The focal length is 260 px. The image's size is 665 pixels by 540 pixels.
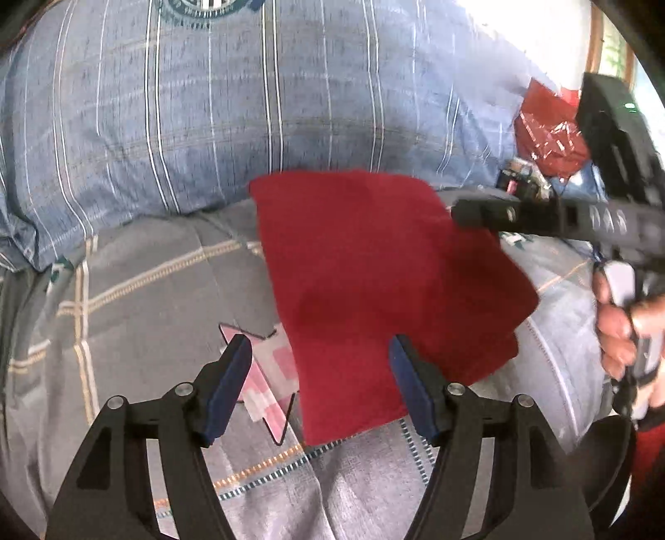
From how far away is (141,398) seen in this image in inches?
5.54

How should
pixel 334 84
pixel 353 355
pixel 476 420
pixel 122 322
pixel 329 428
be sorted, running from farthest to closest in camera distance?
pixel 334 84 > pixel 122 322 > pixel 353 355 > pixel 329 428 > pixel 476 420

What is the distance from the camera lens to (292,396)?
0.157 m

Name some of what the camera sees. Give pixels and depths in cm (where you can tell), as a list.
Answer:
- grey checked bedsheet (145, 290): 20.6 cm
- red plastic bag (548, 129)
- small red cloth (373, 270): 18.6 cm
- blue striped pillow (249, 104): 25.7 cm

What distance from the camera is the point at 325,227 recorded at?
0.697 feet

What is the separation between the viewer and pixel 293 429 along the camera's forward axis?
5.56 inches

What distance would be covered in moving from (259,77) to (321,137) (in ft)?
0.389

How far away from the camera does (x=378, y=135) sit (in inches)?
13.19

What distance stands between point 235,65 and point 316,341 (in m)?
0.321

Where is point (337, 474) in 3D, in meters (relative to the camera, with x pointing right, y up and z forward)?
(0.010, -0.125, 0.123)

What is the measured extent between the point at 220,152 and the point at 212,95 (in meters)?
0.077

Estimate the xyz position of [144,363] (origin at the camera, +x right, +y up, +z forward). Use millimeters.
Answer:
(-142, -73, 161)

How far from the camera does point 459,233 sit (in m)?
0.198

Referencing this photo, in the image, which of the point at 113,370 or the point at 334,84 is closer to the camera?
the point at 113,370

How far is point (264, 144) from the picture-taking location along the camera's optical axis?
0.289 meters

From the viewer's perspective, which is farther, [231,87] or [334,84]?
[334,84]

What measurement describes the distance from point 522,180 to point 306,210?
55.7cm

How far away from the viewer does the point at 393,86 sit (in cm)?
30.5
